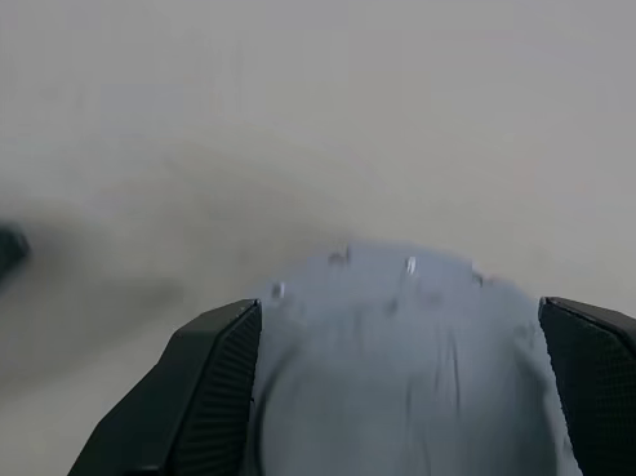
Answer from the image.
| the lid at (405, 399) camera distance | 8.3cm |
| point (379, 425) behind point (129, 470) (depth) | 2.5cm |
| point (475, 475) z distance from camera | 7.6cm |
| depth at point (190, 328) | 8.1cm |
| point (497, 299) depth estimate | 9.5cm |
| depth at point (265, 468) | 8.0cm |
